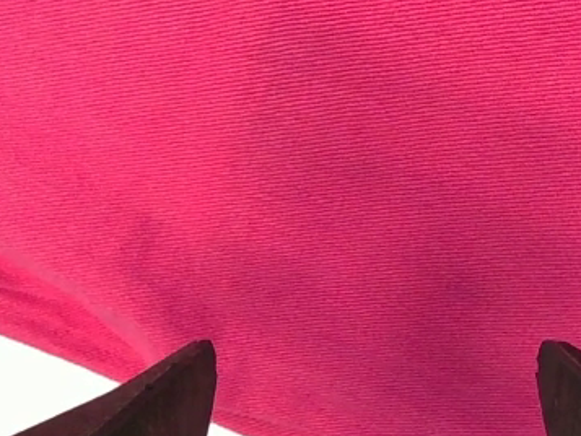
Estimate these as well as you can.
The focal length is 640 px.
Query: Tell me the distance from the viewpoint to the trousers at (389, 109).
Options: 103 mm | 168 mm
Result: 168 mm
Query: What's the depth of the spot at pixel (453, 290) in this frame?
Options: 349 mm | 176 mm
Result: 176 mm
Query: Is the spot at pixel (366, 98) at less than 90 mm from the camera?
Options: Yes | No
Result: No
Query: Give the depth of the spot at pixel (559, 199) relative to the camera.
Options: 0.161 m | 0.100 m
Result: 0.161 m
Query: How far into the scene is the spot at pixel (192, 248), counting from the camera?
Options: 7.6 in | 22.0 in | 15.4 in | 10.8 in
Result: 7.6 in
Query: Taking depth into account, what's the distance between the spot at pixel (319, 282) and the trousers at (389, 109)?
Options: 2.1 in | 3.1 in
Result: 2.1 in
